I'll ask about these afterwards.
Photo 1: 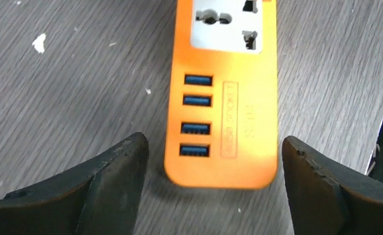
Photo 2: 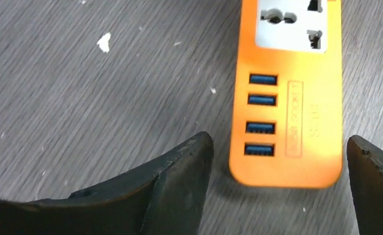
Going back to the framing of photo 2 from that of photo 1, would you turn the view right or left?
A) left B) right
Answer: A
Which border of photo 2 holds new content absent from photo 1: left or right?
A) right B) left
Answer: B
